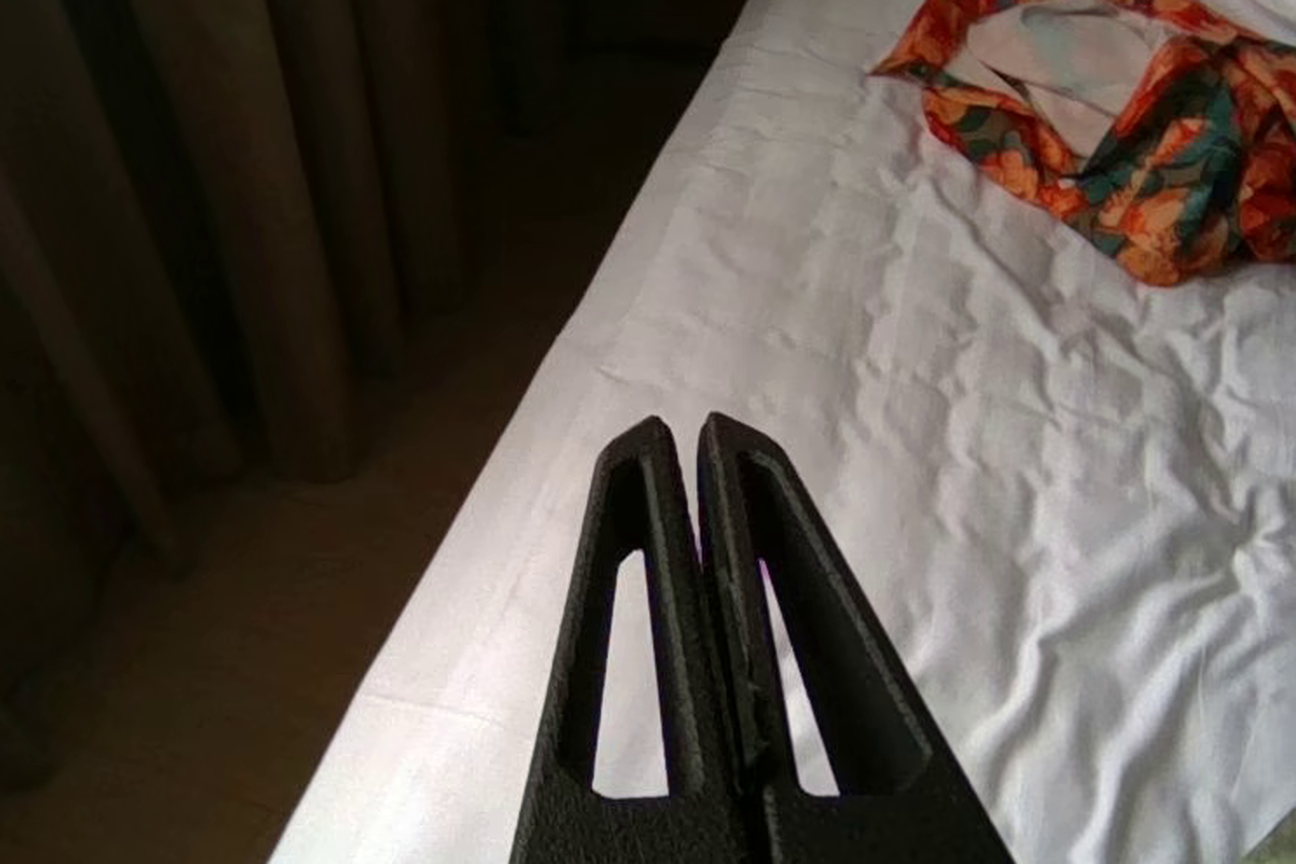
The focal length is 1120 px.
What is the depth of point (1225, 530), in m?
0.71
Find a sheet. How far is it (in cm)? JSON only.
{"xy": [1225, 488], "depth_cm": 73.1}
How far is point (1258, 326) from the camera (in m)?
0.83
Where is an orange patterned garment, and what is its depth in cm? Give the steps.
Pixel: (1155, 122)
Endpoints: (1096, 244), (1227, 22)
Size in pixels = √((1227 − 1096)² + (244 − 22)²) = 258 px
Real size ≈ 20.0 cm
Depth = focal length × real size ÷ size in pixels = 1120 × 20.0 ÷ 258 = 86.8 cm
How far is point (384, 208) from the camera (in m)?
1.46
